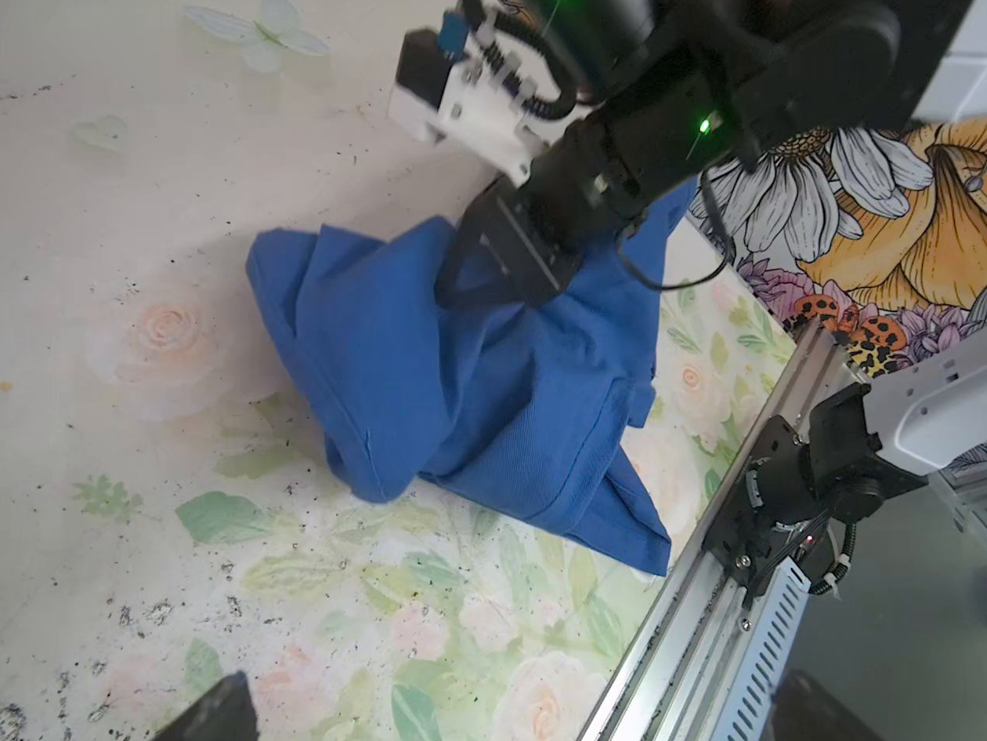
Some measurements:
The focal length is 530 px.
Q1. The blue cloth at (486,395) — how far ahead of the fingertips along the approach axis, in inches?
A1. 9.8 inches forward.

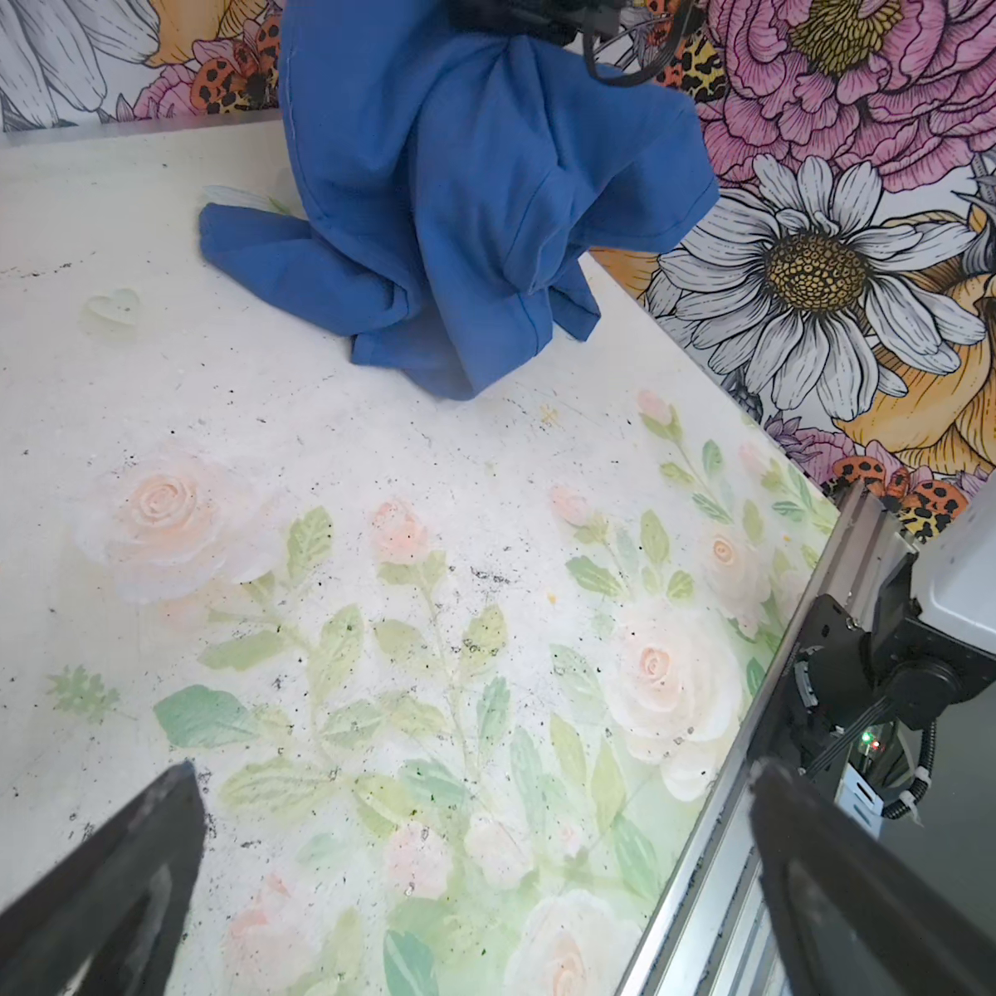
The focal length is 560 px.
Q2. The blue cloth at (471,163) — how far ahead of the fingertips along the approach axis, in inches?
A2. 13.9 inches forward.

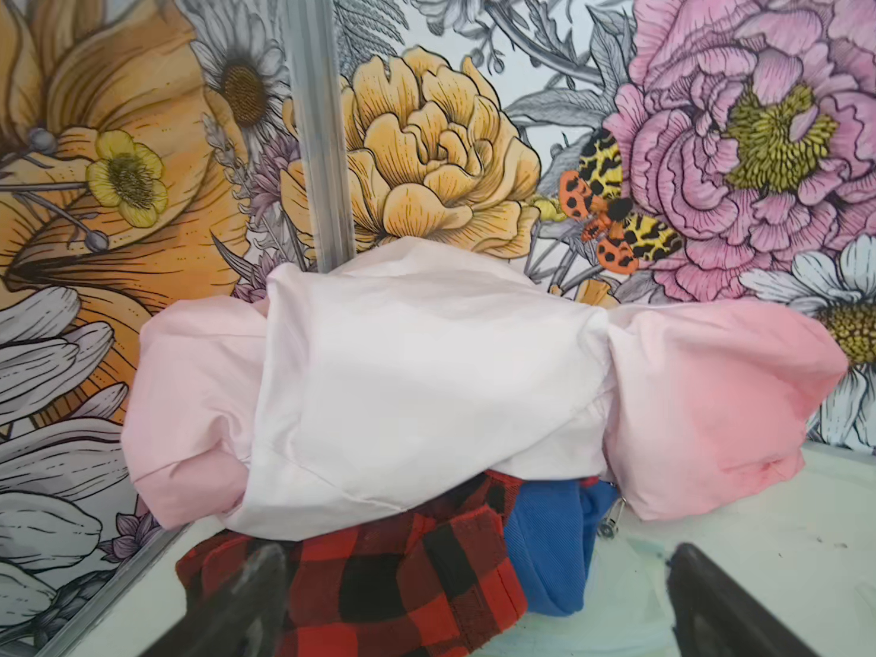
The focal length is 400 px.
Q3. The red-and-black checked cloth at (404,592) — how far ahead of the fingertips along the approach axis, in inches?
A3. 3.3 inches forward.

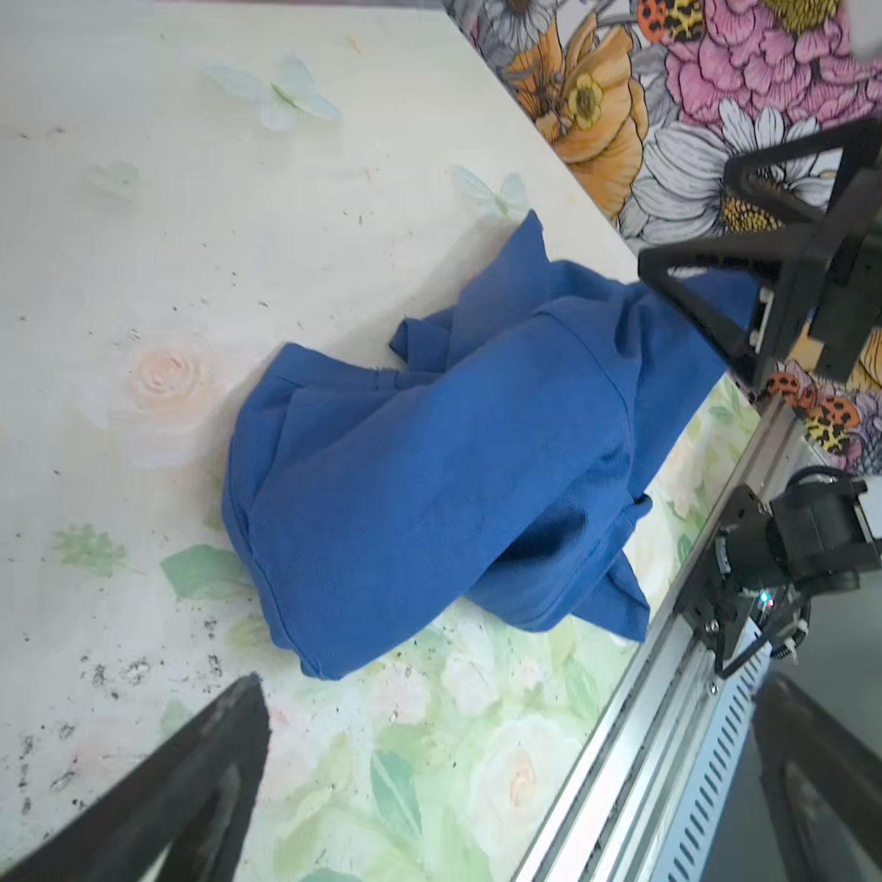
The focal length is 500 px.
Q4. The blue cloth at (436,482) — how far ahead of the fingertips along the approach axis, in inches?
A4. 6.6 inches forward.

